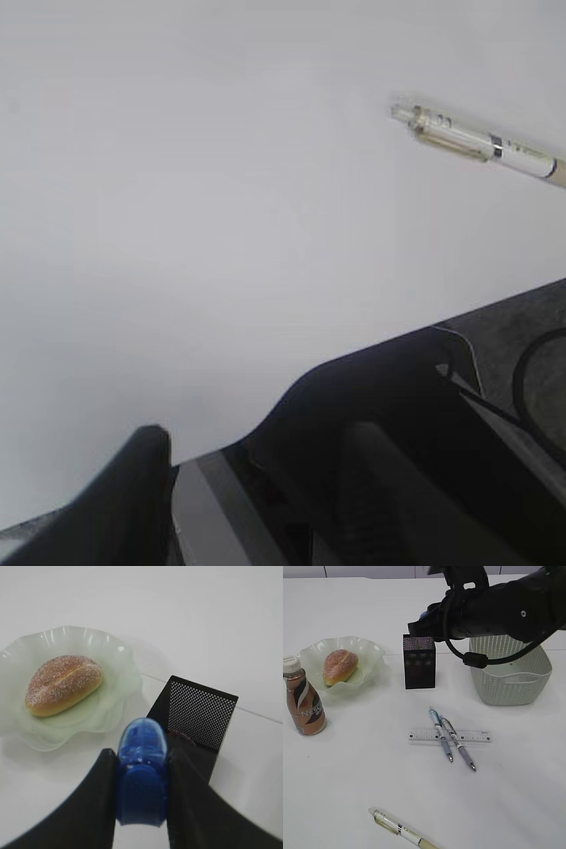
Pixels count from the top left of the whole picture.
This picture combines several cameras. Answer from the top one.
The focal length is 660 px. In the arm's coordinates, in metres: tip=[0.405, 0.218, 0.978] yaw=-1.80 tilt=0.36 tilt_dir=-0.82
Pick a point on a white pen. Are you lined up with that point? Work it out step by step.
White pen: pixel (506, 153)
Where the gripper would land: (164, 334)
Error right in the picture ≈ 0.180 m
Error up in the picture ≈ 0.094 m
Picture right, in the arm's axes = (cos(yaw), sin(yaw)) = (cos(-1.80), sin(-1.80)) = (-0.227, -0.974)
Picture up, in the arm's axes = (-sin(yaw), cos(yaw)) = (0.974, -0.227)
Move = error right · picture right + error up · picture up = 0.180 · (-0.227, -0.974) + 0.094 · (0.974, -0.227) = (0.051, -0.197) m
New position = tip + move = (0.405, 0.218) + (0.051, -0.197) = (0.456, 0.021) m
Distance to move = √(0.051² + (-0.197)²) = 0.203 m
Lined up (within 0.02 m)? 0.203 ≥ 0.02, so no
